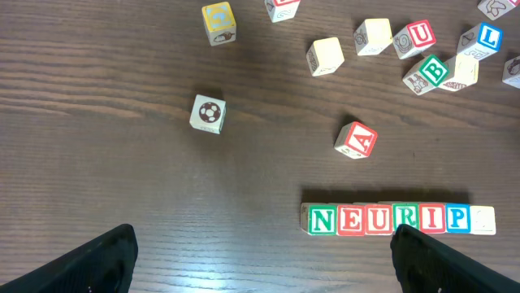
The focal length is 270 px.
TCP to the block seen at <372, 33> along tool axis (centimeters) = 25.4
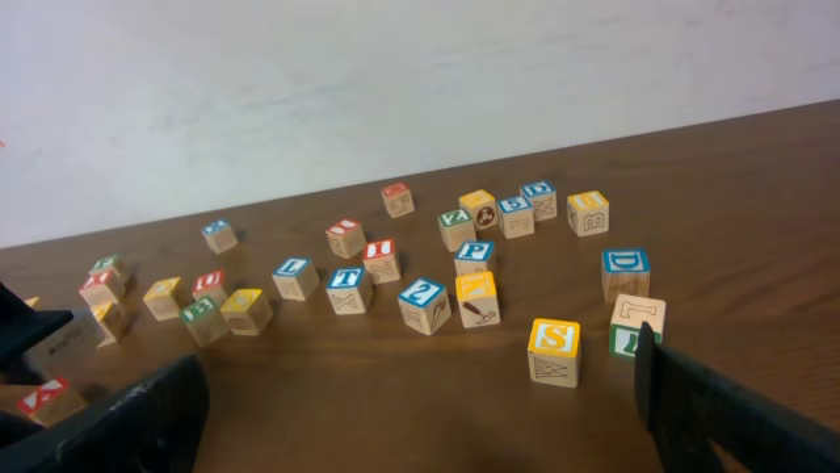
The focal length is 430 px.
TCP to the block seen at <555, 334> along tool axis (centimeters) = 15.1
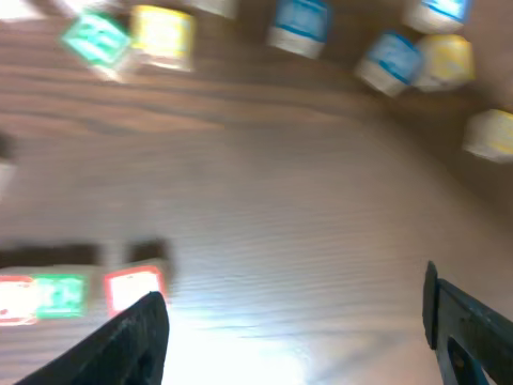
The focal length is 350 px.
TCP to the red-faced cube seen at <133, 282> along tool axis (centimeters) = 10.9
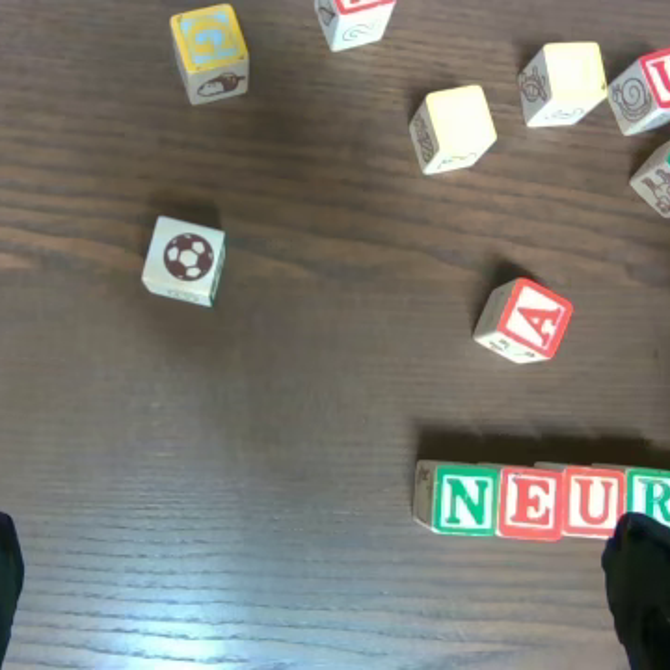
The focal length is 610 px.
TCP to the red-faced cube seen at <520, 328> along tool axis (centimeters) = 18.0
